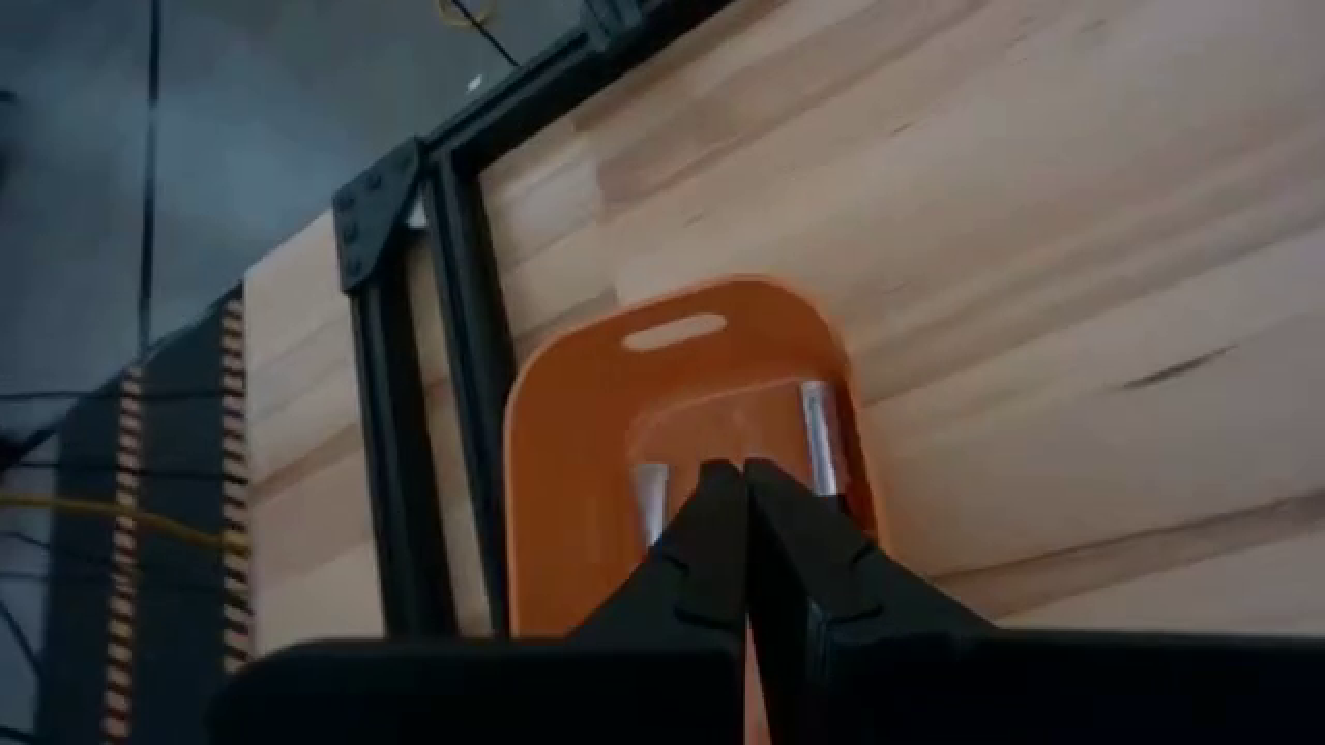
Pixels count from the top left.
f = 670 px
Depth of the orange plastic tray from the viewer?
23.7 cm
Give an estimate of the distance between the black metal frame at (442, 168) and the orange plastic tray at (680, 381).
16.7 cm
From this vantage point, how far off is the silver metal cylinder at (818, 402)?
21.9 cm
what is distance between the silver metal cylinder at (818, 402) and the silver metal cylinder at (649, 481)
6.8 cm
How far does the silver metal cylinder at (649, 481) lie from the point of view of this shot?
24.3 cm
